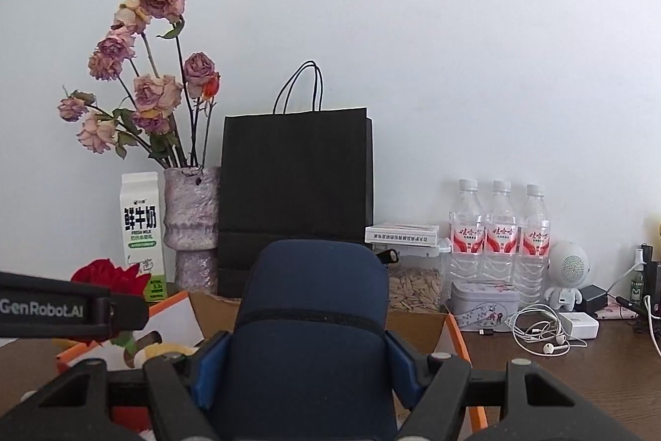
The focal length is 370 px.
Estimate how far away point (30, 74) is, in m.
0.858
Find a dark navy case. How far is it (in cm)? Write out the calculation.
Pixel: (312, 324)
Edges: (231, 340), (384, 340)
Size in the image = 384 - 231 = 153 px
Real size ~ 5.2 cm
Distance = focal length * real size / size in the image = 370 * 5.2 / 153 = 12.6 cm
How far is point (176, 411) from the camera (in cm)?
6.5
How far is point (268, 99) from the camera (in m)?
0.671
